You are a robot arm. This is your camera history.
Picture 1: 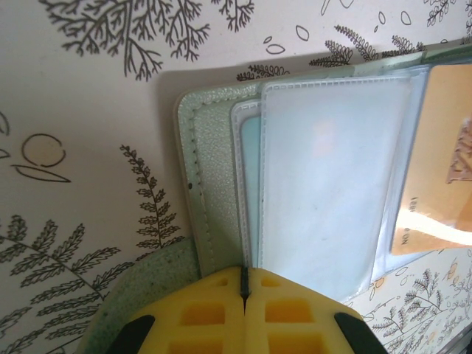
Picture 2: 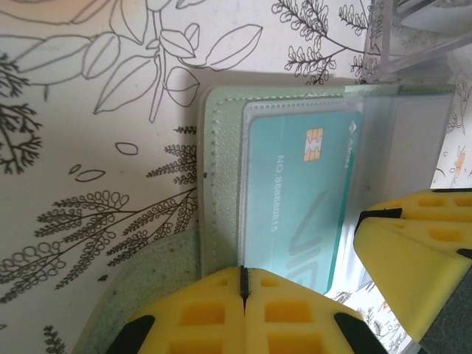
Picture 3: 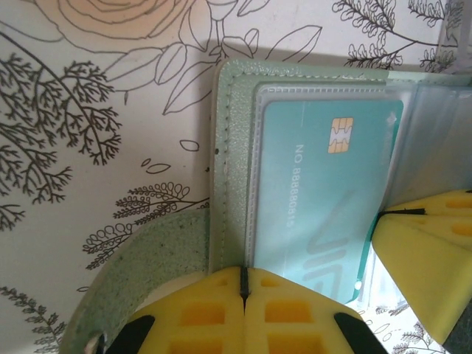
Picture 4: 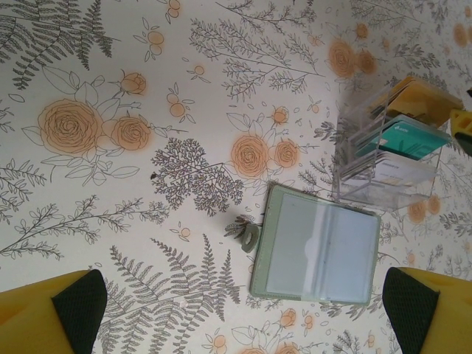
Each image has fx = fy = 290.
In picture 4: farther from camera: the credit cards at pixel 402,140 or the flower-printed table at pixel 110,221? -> credit cards
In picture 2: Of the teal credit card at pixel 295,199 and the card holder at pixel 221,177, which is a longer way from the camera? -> teal credit card
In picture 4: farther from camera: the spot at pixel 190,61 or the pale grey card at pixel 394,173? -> pale grey card at pixel 394,173
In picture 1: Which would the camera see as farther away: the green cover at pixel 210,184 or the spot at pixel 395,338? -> spot at pixel 395,338
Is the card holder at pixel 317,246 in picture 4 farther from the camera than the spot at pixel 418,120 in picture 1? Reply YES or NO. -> YES
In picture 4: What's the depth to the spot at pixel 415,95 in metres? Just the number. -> 0.274
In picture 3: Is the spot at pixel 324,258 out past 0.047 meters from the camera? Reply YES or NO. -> YES
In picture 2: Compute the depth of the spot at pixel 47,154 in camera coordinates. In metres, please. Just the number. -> 0.060
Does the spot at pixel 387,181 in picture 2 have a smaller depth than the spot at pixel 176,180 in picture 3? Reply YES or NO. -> NO
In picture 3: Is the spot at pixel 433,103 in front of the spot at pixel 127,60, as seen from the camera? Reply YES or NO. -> NO
